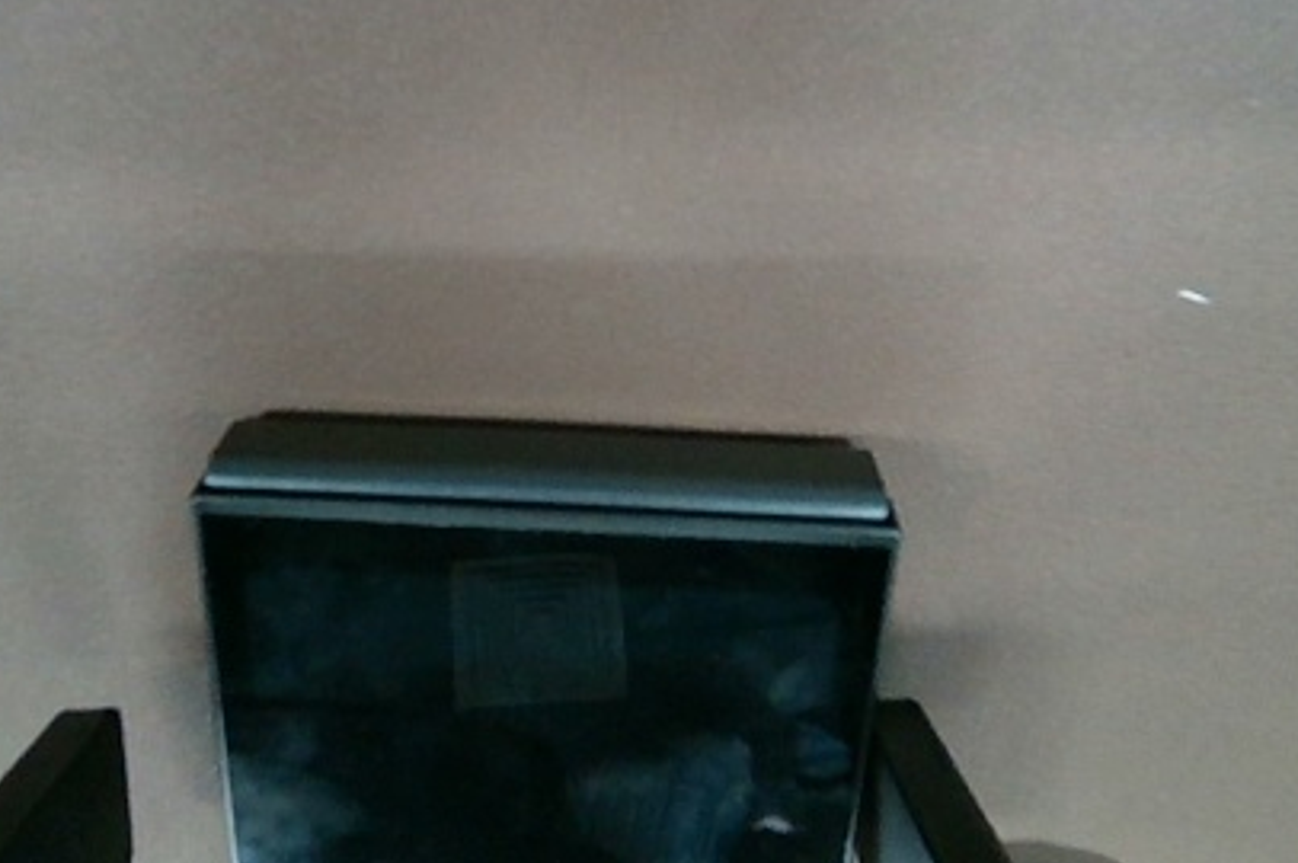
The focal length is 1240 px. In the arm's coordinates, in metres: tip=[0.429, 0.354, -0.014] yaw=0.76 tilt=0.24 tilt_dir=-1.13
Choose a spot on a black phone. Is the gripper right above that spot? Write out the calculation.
Black phone: pixel (541, 755)
Going straight down, the gripper lands at: (492, 726)
Error right in the image ≈ 0.008 m
Error up in the image ≈ 0.016 m (as if seen from straight overhead; perspective puts the point's pixel below the landing spot)
Image right, in the arm's axes = (cos(yaw), sin(yaw)) = (cos(0.76), sin(0.76)) = (0.725, 0.689)
Image up, in the arm's axes = (-sin(yaw), cos(yaw)) = (-0.689, 0.725)
Move = error right · image right + error up · image up = 0.008 · (0.725, 0.689) + 0.016 · (-0.689, 0.725) = (-0.005, 0.017) m
New position = tip + move = (0.429, 0.354) + (-0.005, 0.017) = (0.424, 0.371) m
Distance to move = √((-0.005)² + 0.017²) = 0.018 m
Lined up (within 0.02 m)? 0.018 < 0.02, so yes
